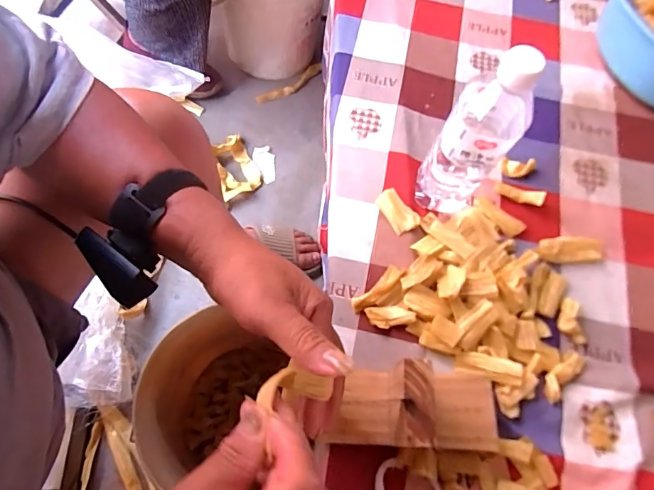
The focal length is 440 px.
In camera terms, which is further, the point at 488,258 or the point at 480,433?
the point at 488,258

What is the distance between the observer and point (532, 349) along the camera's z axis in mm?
479

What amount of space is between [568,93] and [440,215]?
279mm

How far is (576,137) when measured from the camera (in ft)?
2.001

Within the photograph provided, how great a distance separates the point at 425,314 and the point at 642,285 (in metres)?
0.268

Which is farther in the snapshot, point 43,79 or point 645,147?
point 645,147

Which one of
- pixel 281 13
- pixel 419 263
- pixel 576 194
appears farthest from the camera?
pixel 281 13

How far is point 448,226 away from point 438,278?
0.240 feet

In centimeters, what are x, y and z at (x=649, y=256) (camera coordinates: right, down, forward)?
(37.3, 1.3, 54.4)

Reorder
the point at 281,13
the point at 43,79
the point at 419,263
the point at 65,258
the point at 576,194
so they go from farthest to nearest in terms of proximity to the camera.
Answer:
the point at 281,13 > the point at 576,194 > the point at 419,263 > the point at 65,258 > the point at 43,79

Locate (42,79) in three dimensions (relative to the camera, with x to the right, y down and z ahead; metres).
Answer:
(-0.211, -0.122, 0.313)

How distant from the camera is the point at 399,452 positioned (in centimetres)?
42.4

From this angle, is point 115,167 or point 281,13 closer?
point 115,167

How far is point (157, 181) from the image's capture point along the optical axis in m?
0.322

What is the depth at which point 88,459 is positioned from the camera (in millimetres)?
676

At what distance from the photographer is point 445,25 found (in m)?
0.675

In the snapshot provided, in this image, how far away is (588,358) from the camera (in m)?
0.494

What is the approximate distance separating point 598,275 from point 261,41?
78.6 centimetres

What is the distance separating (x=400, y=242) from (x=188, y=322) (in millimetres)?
294

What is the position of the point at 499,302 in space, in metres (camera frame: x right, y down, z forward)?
(0.182, 0.061, 0.485)

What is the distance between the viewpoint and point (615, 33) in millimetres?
582

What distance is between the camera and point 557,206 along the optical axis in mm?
558

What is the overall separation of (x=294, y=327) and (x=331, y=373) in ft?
0.119
